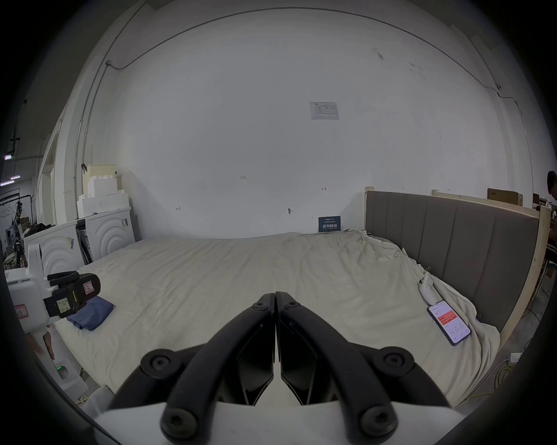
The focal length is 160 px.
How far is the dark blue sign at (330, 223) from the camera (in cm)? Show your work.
True span ≈ 17.5 cm
Opposite edges: (318, 224), (340, 223)
Span in the image = √((340 − 318)² + (224 − 223)²) = 22 px
Depth = focal length × true span ÷ span in the image = 160 × 17.5 ÷ 22 = 127.3 cm
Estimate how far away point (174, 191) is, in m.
1.271
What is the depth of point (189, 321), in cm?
38.1
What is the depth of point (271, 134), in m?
1.137
